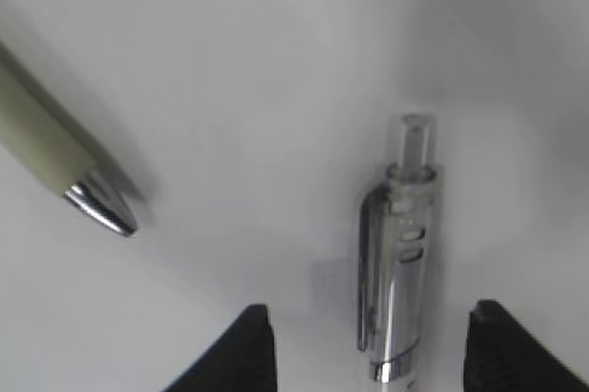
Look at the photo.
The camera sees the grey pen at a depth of 0.135m.
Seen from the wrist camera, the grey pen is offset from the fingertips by 0.007m to the right.
